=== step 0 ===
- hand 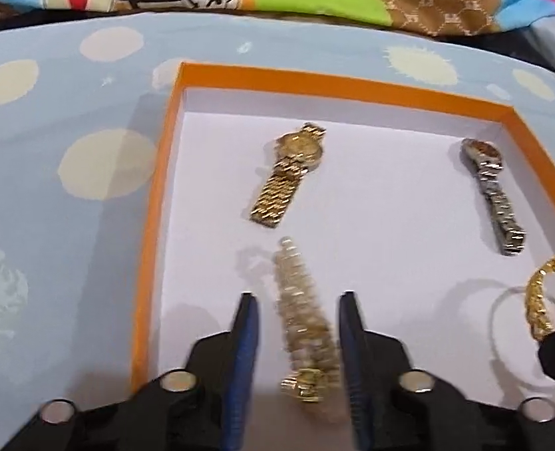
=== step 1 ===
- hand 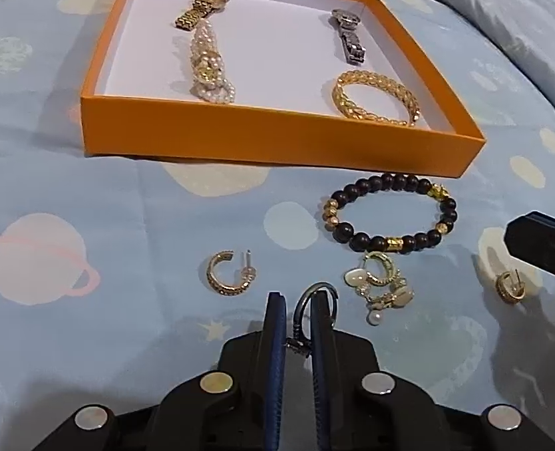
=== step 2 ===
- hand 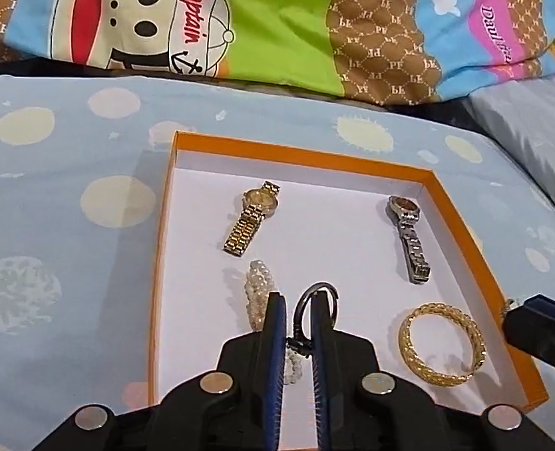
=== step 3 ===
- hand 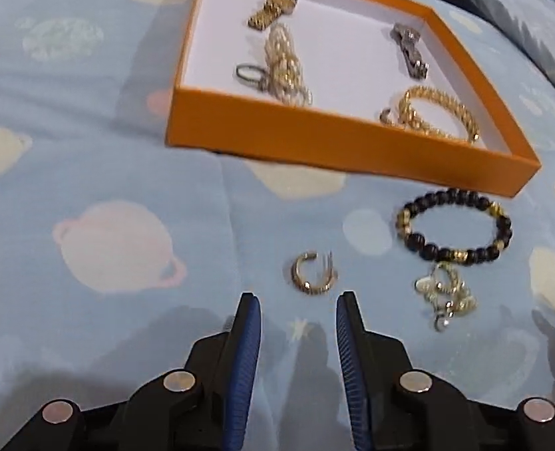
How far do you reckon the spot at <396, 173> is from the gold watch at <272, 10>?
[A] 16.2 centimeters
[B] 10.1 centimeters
A

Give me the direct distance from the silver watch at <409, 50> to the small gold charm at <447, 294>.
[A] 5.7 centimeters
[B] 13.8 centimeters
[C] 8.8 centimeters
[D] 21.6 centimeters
D

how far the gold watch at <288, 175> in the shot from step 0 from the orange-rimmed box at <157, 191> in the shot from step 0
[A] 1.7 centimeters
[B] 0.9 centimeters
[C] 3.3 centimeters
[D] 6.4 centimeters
D

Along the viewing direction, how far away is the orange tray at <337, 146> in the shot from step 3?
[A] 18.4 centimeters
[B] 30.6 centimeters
A

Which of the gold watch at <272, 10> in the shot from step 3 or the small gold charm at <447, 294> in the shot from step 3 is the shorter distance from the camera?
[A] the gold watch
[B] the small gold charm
B

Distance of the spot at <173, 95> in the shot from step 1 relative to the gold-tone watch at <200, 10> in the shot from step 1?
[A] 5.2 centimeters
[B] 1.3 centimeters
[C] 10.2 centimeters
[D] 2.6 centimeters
C

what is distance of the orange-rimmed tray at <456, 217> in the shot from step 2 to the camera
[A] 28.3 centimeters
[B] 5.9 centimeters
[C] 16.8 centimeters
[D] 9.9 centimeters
A

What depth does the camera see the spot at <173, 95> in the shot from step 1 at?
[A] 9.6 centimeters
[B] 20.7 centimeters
B

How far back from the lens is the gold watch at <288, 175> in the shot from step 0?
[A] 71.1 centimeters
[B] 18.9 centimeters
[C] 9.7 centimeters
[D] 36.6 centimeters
B

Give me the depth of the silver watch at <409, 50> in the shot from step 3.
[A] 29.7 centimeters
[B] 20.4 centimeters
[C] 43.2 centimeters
A

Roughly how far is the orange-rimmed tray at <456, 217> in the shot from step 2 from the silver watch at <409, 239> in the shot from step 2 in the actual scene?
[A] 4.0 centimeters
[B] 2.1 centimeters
A

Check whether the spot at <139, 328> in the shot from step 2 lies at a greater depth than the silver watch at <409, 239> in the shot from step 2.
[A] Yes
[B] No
B

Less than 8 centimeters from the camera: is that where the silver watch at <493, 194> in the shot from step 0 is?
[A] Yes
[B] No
B

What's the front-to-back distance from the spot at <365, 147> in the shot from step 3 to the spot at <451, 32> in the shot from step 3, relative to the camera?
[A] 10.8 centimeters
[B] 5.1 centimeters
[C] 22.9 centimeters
A

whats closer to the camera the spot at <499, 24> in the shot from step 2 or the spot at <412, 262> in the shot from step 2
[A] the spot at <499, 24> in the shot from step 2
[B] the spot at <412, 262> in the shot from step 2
B

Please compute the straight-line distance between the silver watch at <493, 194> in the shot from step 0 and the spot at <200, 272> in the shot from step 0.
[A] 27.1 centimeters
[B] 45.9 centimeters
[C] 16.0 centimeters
C

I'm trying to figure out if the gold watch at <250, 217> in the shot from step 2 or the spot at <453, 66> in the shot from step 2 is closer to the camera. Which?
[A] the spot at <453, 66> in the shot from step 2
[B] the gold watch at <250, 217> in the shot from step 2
B

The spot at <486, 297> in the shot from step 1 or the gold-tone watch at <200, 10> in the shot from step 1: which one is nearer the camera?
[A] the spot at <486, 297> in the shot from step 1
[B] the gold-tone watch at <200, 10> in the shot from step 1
A

